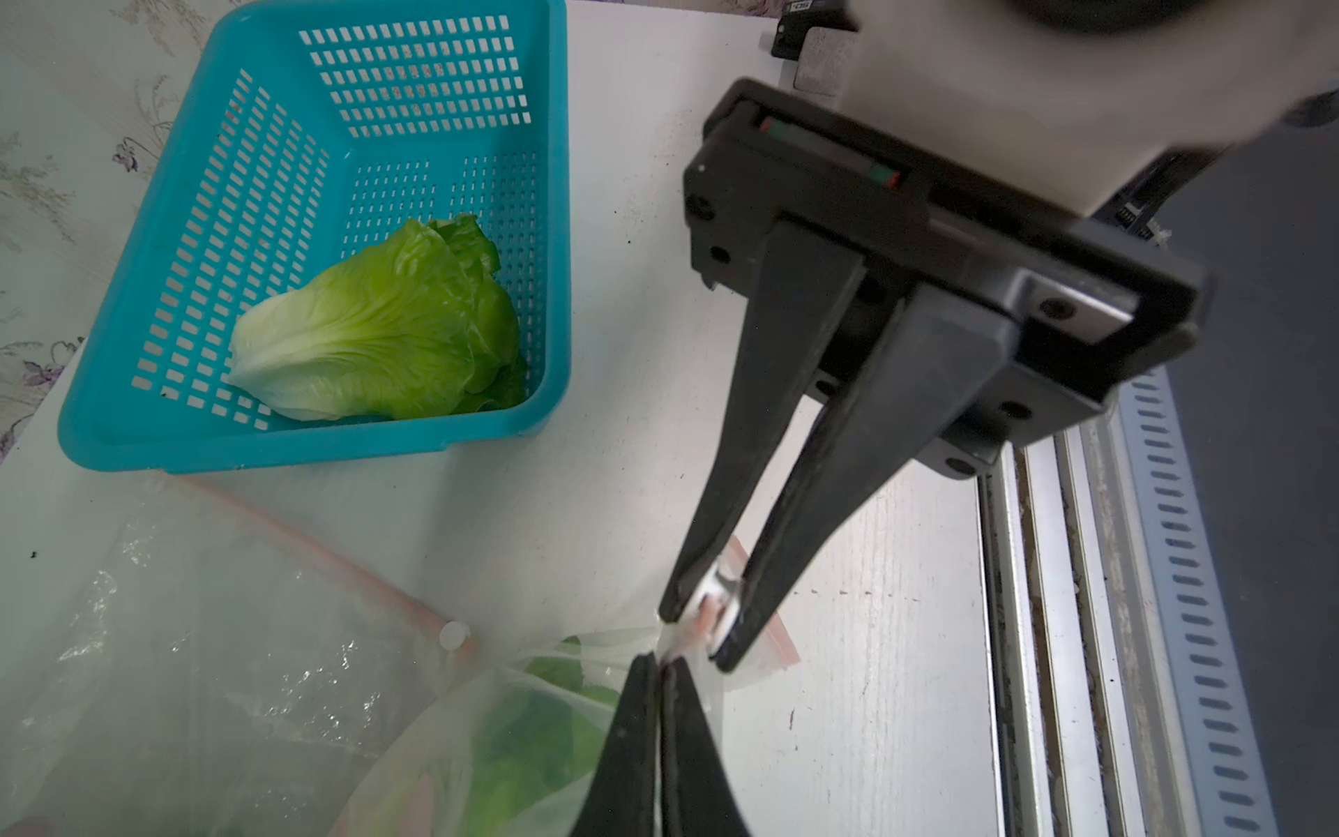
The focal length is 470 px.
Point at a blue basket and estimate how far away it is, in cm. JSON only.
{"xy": [365, 114], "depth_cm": 42.0}
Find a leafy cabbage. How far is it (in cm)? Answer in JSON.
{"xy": [397, 338], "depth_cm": 27.7}
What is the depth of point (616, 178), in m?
0.433
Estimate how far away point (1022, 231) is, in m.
0.094
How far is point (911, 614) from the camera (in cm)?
30.2
